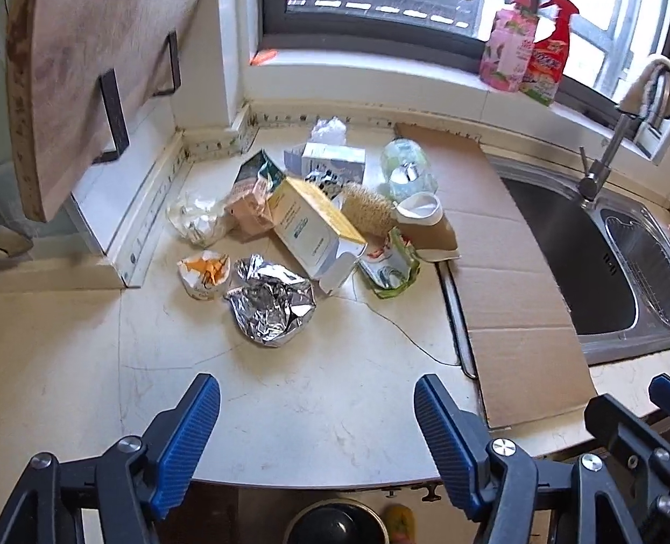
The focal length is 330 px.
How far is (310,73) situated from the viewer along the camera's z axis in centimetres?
49.2

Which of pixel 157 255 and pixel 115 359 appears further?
pixel 157 255

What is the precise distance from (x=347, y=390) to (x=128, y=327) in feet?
0.72

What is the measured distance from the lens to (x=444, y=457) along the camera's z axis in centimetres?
8.2

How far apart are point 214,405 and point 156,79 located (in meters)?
0.37

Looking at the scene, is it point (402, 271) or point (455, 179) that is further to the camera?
point (455, 179)

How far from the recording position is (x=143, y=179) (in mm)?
359

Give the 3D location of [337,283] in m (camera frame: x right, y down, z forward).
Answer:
(0.002, 0.010, 0.302)

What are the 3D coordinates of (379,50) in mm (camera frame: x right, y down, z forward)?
(95, -445, 553)

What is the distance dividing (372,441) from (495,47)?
68.3cm

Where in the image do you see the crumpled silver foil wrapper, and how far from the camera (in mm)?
[270,305], 281 mm

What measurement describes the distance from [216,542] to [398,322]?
0.62 metres

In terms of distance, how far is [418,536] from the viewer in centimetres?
73.2

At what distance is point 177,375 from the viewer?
258 millimetres

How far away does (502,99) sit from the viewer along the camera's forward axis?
52.5 centimetres

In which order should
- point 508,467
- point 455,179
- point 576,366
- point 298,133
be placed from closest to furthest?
point 508,467 < point 576,366 < point 455,179 < point 298,133

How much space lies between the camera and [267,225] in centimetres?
33.6

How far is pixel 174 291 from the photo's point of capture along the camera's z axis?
311 mm
